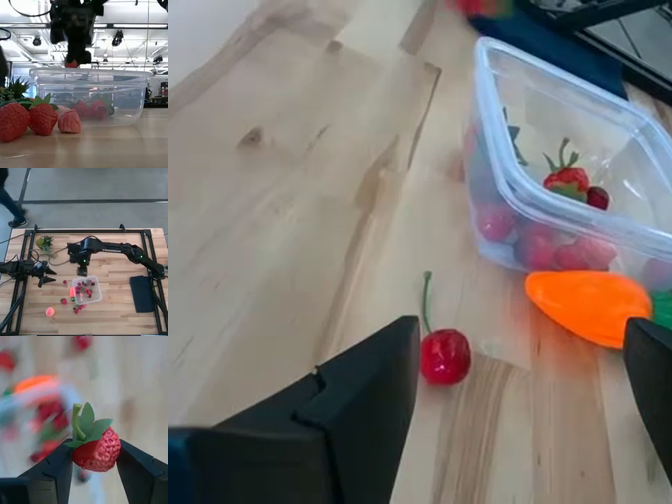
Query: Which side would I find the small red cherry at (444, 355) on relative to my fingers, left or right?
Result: left
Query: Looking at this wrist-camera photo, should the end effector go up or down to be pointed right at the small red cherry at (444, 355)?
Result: down
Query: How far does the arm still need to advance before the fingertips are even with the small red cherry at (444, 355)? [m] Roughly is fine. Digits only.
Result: 0.05
